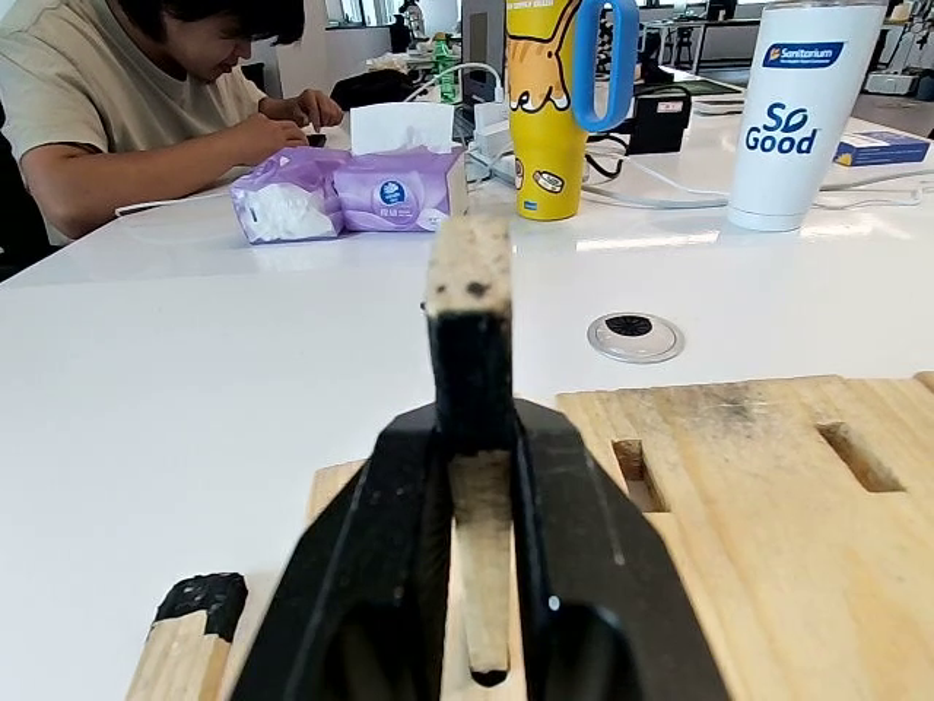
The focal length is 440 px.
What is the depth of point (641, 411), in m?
0.196
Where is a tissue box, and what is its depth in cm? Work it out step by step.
Location: (406, 190)
Endpoints: (336, 189), (466, 189)
Size in the image = 466 - 336 = 130 px
Real size ~ 13.4 cm
Distance from the camera = focal length * real size / size in the image = 440 * 13.4 / 130 = 45.4 cm
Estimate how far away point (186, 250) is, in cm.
46.3
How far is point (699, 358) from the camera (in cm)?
26.3
